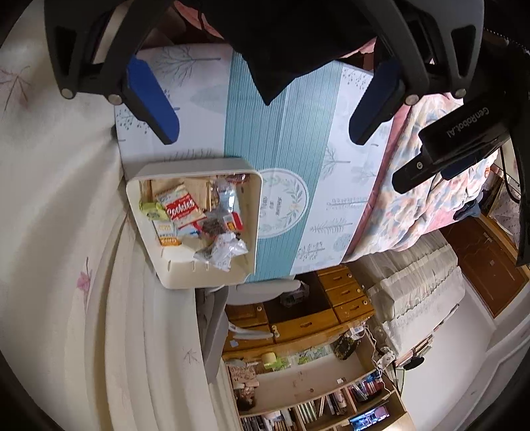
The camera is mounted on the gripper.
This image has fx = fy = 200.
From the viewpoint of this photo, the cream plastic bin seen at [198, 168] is 33cm away.
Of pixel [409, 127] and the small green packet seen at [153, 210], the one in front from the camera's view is the small green packet seen at [153, 210].
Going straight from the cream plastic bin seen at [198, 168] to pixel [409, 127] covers 78cm.
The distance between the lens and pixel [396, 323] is 118cm.
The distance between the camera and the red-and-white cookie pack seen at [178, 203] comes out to 34cm.
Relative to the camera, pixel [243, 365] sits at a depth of 107cm.
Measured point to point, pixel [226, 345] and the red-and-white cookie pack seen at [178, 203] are 114cm apart.
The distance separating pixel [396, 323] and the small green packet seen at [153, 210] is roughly 182cm.
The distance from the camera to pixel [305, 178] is 48cm.
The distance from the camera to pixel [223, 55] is 28cm.
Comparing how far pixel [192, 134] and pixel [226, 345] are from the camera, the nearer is pixel [192, 134].
